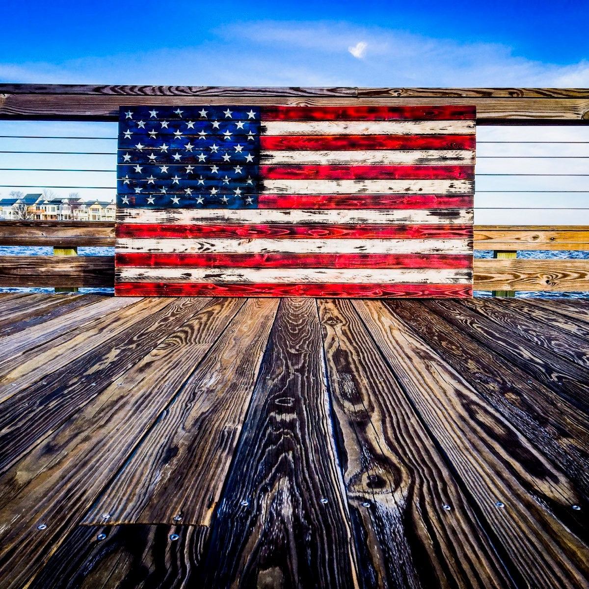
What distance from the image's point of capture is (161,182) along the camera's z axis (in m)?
2.86

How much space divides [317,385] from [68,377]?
2.76 ft

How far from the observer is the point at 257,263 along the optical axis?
2881 mm

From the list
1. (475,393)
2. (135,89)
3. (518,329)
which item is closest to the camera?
(475,393)

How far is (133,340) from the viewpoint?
1.73 meters

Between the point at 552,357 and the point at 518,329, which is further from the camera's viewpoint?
the point at 518,329

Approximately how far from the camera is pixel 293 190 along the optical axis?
2.86 m

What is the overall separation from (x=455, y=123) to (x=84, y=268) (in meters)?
3.12

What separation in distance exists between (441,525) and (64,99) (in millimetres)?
3484

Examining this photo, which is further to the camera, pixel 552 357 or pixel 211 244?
pixel 211 244

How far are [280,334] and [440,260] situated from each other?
5.27 ft

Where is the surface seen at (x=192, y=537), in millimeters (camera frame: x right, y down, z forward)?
(-166, 394, 622)

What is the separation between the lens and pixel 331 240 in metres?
2.87

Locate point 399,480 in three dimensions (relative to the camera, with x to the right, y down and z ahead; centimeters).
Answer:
(21, 38, 78)

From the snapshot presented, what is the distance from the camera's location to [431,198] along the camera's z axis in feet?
9.30

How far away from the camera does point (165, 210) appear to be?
286cm

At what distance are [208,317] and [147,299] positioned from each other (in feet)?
2.67

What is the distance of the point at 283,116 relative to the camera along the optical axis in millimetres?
2852

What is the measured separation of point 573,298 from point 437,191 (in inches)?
56.0

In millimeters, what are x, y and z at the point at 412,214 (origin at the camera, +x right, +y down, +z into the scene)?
(879, -592, 2852)

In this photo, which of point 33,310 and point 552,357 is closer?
point 552,357

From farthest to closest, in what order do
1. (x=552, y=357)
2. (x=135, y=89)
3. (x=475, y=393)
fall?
(x=135, y=89) > (x=552, y=357) > (x=475, y=393)

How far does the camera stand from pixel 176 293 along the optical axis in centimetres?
289
